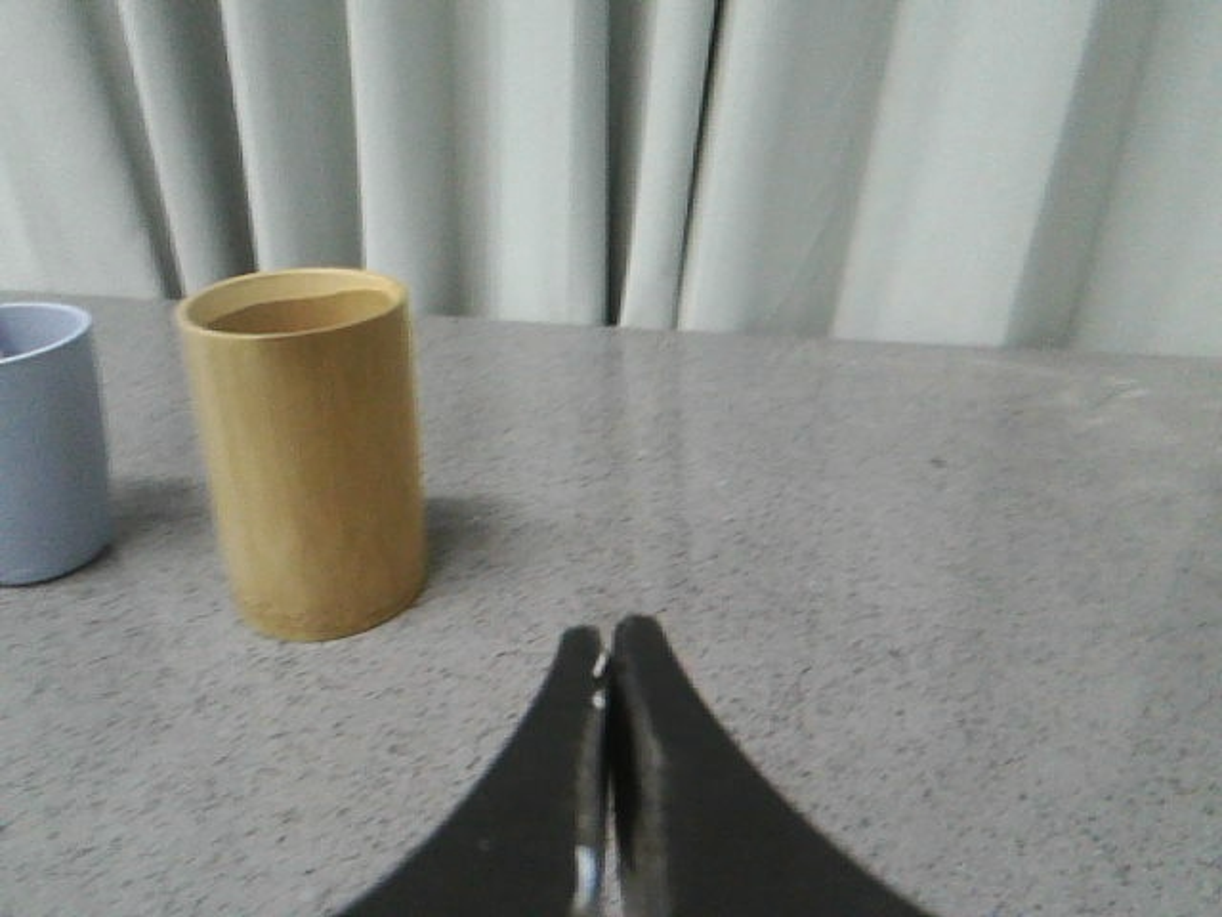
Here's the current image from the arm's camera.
Teleop here, how wide is the cup located at [298, 354] so I can set the jaws?
0.076 m.
What does the cup located at [298, 354] measure lengthwise?
0.147 m.
